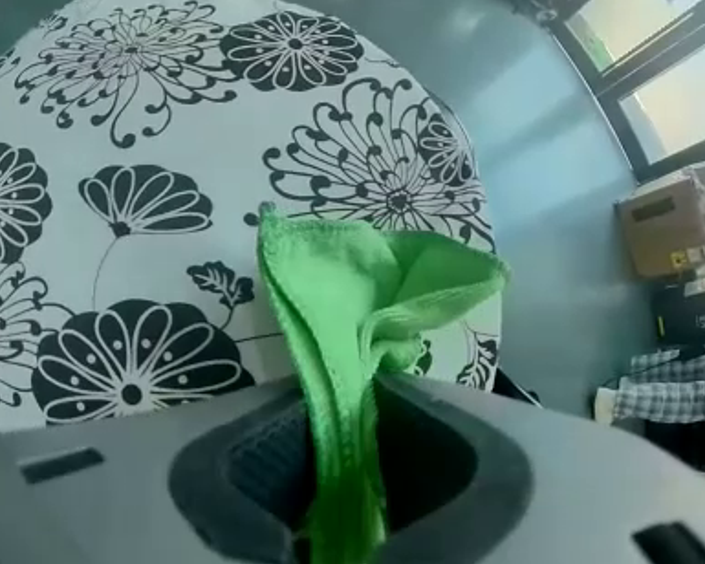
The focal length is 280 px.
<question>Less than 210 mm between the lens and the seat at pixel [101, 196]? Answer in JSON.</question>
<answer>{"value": true}</answer>
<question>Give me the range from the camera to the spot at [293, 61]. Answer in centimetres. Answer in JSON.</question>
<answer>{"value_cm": 14.0}</answer>
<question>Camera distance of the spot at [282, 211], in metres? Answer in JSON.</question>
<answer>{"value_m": 0.135}</answer>
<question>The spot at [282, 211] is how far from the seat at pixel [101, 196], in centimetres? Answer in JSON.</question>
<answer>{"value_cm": 9.5}</answer>
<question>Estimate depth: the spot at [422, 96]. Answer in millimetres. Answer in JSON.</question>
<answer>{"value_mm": 160}</answer>
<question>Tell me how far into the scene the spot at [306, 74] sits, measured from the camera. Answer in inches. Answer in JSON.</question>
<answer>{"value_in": 5.6}</answer>
